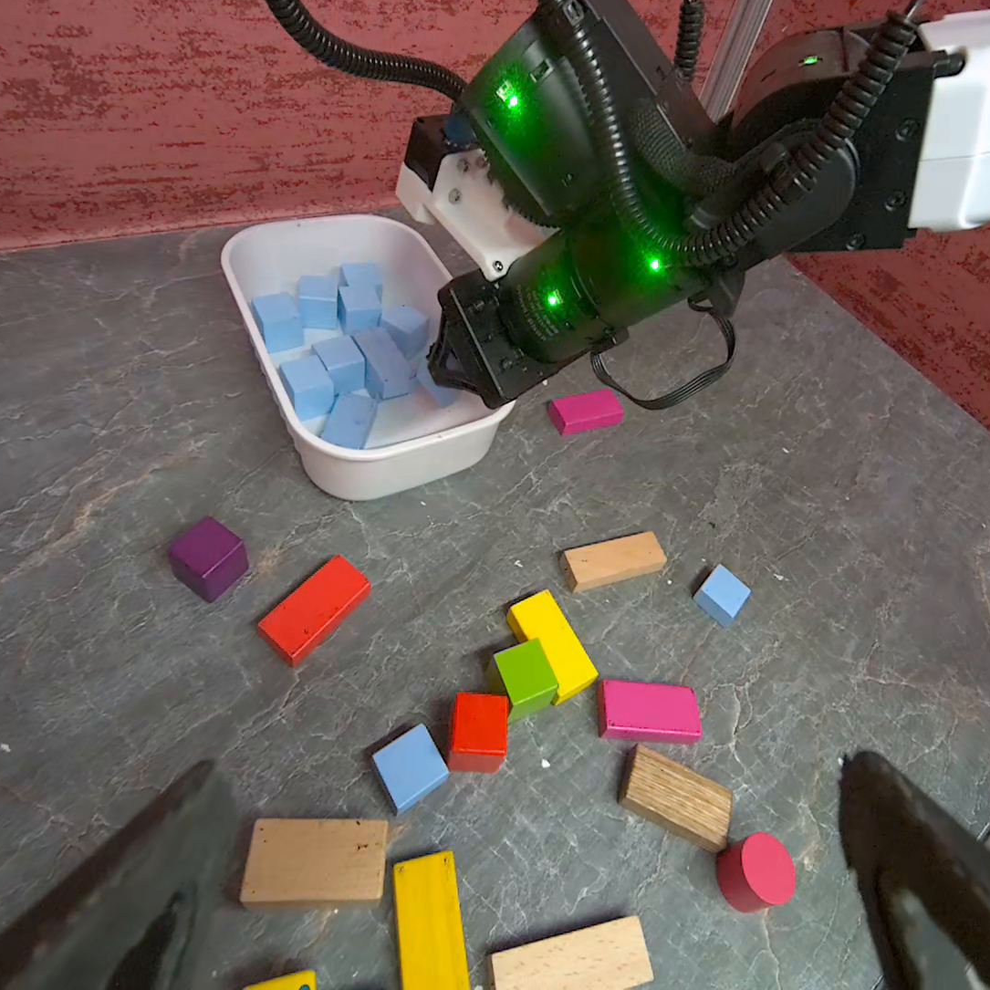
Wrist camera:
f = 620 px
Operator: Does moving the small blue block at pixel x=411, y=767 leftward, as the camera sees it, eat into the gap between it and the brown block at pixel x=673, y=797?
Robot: no
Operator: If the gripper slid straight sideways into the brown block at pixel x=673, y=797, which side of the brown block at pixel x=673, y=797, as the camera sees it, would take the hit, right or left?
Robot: left
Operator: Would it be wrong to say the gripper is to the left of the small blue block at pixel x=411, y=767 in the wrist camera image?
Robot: yes
